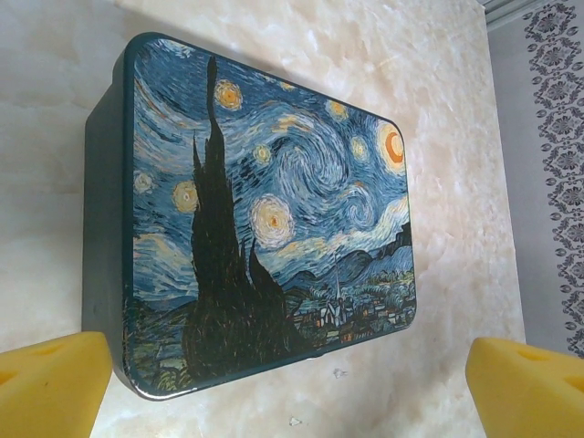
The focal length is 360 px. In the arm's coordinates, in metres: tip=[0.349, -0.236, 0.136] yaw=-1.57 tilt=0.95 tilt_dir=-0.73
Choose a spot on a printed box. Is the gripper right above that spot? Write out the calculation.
Printed box: at (273, 209)
Spot straight below the gripper: (200, 336)
Offset right in the image ≈ 0.030 m
Offset up in the image ≈ 0.050 m
Image right, in the arm's axes = (cos(yaw), sin(yaw)) = (cos(-1.57), sin(-1.57)) = (0.001, -1.000)
Image up, in the arm's axes = (-sin(yaw), cos(yaw)) = (1.000, 0.001)
Move = offset right · image right + offset up · image up = 0.030 · (0.001, -1.000) + 0.050 · (1.000, 0.001) = (0.050, -0.030) m
New position = tip + move = (0.349, -0.236) + (0.050, -0.030) = (0.399, -0.266) m
Distance to move = √(0.050² + (-0.030)²) = 0.058 m
Lined up (within 0.02 m)? 0.058 ≥ 0.02, so no
